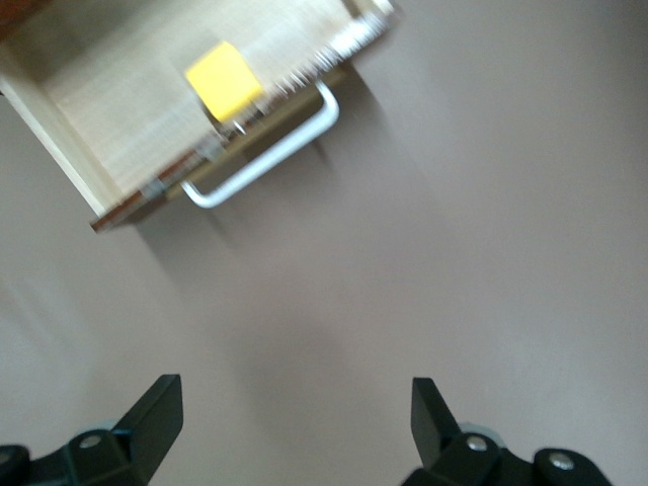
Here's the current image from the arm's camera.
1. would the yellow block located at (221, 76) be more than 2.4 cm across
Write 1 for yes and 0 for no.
1
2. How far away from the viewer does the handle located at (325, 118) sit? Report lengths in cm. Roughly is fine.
36 cm.
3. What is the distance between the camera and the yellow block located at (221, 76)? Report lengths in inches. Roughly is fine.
13 in.
